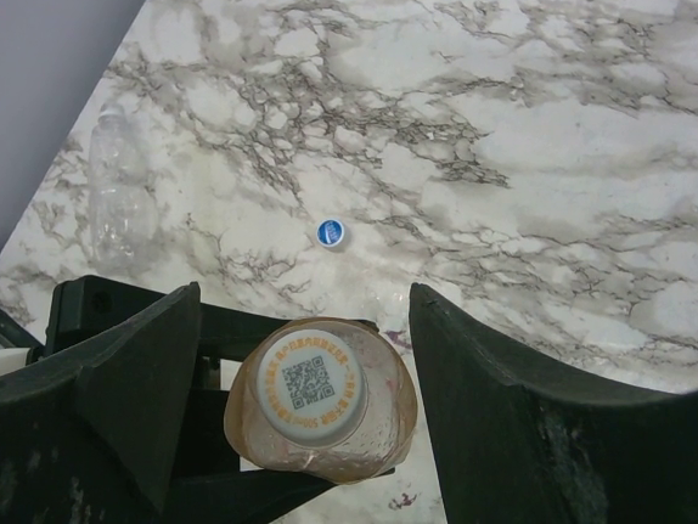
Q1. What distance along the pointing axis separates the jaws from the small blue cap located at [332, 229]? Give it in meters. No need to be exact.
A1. 0.22 meters.

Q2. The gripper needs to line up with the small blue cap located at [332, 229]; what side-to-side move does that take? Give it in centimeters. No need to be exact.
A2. Right 2 centimeters.

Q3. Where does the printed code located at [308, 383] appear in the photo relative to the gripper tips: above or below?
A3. Below.

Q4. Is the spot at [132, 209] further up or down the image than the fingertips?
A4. Up.

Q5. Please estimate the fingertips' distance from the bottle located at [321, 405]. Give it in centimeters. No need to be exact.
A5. 4 centimeters.

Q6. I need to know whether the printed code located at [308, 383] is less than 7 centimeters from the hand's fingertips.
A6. Yes.

